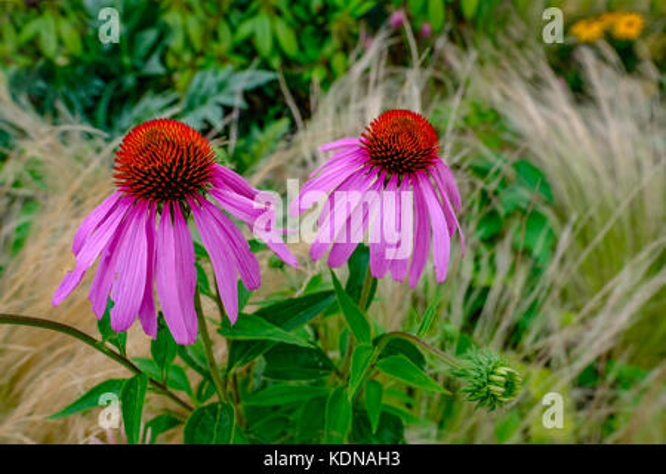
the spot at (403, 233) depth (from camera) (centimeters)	29.5
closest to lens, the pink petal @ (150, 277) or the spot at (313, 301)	pink petal @ (150, 277)
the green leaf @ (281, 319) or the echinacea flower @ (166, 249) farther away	green leaf
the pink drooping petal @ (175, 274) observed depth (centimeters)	27.6
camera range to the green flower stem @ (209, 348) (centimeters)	31.6
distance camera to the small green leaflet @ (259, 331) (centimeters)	31.2
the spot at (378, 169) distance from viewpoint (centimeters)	31.6
